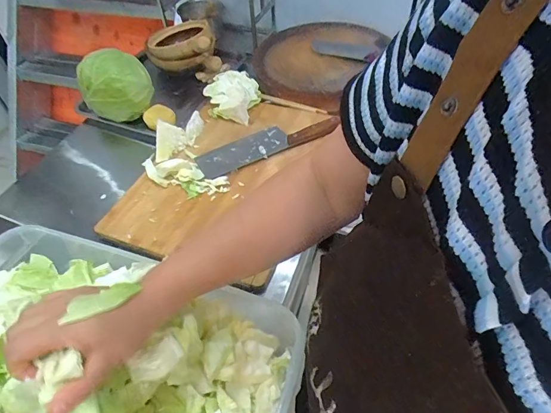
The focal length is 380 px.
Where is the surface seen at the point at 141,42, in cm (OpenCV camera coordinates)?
(-52.0, -63.6, 148.1)

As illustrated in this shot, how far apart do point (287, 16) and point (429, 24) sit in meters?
0.978

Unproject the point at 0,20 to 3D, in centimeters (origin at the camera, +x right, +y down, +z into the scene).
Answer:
(-89.8, -60.7, 125.2)

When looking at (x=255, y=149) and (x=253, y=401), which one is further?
(x=255, y=149)

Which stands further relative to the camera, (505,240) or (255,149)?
(255,149)

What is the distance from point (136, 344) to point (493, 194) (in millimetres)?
307

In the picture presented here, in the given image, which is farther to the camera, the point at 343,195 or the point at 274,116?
the point at 274,116

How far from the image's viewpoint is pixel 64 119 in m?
1.572

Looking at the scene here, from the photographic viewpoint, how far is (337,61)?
3.293 ft

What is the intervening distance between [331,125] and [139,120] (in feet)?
1.505

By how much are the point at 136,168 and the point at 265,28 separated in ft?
2.023

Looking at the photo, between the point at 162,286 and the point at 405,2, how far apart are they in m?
1.012

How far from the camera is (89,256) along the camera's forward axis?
558 millimetres

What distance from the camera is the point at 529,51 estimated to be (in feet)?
0.593

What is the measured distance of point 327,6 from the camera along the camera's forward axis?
3.531 ft

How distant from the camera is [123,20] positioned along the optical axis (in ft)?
4.104

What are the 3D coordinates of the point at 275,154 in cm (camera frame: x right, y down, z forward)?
(0.1, -10.4, 76.5)

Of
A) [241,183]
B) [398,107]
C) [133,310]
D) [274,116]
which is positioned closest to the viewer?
[398,107]

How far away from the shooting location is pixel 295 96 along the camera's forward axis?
920 mm

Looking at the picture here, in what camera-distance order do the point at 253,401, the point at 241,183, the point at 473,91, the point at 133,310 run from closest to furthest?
the point at 473,91
the point at 133,310
the point at 253,401
the point at 241,183

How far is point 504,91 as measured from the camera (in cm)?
18.6

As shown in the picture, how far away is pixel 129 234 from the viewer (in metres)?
0.649

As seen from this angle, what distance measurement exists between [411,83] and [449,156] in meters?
0.061
